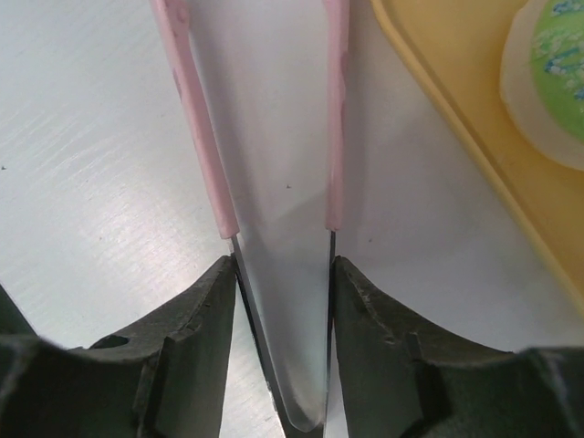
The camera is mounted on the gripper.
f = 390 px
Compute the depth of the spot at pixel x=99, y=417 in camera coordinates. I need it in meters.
0.044 m.
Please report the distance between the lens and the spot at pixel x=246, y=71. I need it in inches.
5.9 in.
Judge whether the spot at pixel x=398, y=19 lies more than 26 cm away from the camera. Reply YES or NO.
NO.
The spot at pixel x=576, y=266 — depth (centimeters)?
14.5 cm.
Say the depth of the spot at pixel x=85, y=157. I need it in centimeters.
15.7 cm.
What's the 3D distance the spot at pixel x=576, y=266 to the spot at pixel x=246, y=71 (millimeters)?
144 mm.
